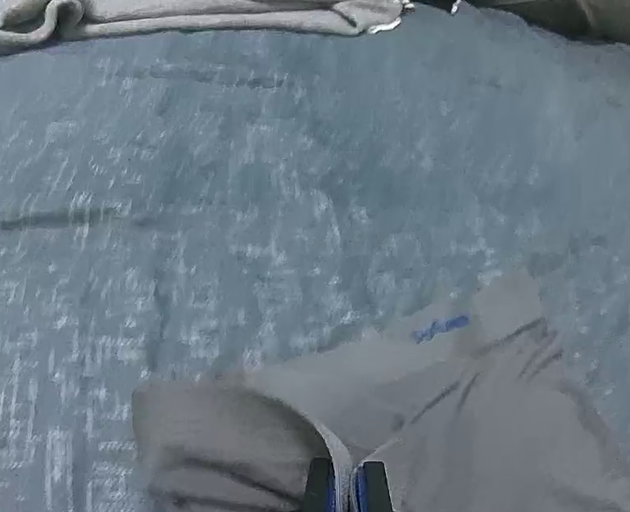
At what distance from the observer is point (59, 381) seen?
19.2 centimetres

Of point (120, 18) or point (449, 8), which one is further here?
point (449, 8)

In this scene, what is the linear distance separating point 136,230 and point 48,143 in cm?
10.5

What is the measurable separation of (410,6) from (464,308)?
559 millimetres

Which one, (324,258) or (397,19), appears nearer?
(324,258)

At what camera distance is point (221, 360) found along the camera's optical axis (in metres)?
0.221

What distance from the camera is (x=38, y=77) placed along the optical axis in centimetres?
34.0

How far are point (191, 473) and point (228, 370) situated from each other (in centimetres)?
7.0

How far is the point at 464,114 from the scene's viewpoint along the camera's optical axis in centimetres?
46.1

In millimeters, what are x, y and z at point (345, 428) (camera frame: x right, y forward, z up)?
(12, 197, -70)

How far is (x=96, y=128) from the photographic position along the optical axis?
1.034ft

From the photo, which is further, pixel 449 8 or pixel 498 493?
pixel 449 8

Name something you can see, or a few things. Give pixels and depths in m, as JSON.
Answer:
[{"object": "grey garment", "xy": [506, 437], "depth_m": 0.225}]

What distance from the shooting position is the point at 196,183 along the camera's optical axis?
299 millimetres

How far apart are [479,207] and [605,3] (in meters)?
0.741

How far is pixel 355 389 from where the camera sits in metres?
0.213

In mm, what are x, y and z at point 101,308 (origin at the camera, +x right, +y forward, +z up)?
(-101, 222, -22)

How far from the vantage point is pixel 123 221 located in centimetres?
26.2
